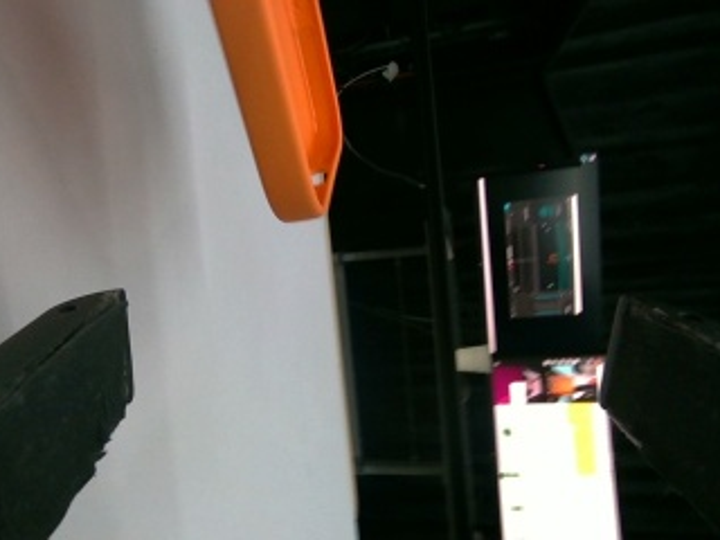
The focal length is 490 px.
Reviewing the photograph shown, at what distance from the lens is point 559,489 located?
60.90 inches

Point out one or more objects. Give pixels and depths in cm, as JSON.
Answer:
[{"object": "orange phone case", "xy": [284, 102], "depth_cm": 9.5}]

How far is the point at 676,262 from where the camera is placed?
183.5 centimetres

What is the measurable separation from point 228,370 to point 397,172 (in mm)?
1375

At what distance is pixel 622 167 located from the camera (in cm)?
178.2

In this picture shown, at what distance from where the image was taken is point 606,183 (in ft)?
5.895

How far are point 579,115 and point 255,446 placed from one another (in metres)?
1.821

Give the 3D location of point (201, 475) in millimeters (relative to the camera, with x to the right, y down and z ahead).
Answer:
(-68, 88, 203)

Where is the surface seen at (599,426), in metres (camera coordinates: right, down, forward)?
(0.707, 0.465, 1.514)

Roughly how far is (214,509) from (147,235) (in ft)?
0.408

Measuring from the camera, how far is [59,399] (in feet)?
0.204

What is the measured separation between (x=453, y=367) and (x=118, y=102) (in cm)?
113.7

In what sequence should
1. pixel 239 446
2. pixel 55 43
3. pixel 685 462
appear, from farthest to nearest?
pixel 239 446 → pixel 55 43 → pixel 685 462

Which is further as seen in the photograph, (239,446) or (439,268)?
(439,268)

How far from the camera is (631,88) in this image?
1.736 meters

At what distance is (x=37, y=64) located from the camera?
0.441 feet

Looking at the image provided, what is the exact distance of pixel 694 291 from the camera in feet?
6.077

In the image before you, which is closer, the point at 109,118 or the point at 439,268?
the point at 109,118
